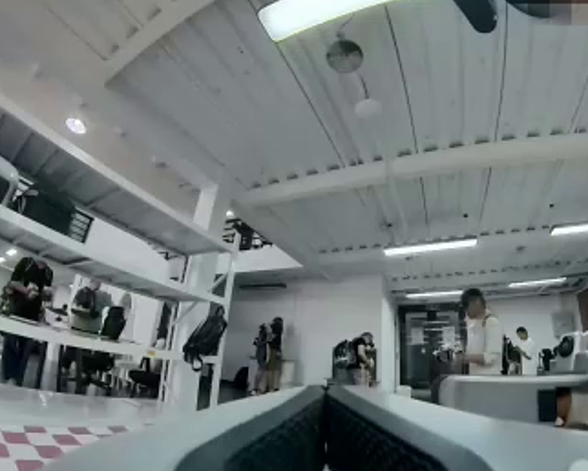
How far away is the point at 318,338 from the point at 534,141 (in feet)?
15.667

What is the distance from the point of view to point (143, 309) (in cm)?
440.2

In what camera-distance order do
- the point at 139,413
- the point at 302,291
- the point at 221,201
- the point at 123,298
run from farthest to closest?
the point at 302,291 → the point at 123,298 → the point at 221,201 → the point at 139,413

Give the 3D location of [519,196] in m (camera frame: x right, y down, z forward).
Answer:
(2.794, -0.541, 2.783)

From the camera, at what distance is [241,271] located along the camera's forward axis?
572.6 centimetres

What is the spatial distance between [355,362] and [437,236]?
2562 millimetres

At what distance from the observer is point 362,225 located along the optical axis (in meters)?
3.964

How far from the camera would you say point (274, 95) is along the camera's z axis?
2159 mm

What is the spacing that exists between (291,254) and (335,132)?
2474 millimetres

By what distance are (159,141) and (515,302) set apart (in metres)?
6.992

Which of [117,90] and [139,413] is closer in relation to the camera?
[139,413]

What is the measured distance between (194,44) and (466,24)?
6.142 ft

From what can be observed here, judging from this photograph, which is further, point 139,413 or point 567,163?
point 567,163

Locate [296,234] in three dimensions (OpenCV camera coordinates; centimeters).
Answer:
(4.1, -1.7, 439.0)

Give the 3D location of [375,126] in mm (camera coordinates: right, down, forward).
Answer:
(713, -989, 2329)

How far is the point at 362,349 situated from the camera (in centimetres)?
441.7

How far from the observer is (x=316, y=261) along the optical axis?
16.220 feet

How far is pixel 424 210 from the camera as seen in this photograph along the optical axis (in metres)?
3.417

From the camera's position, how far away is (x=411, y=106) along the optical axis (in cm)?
207.2

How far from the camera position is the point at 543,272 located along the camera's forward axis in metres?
4.448

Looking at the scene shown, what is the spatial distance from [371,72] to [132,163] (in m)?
3.148

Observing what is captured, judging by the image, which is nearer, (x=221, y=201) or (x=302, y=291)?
(x=221, y=201)

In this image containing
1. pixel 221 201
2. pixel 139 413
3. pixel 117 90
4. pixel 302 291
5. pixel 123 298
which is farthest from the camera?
pixel 302 291
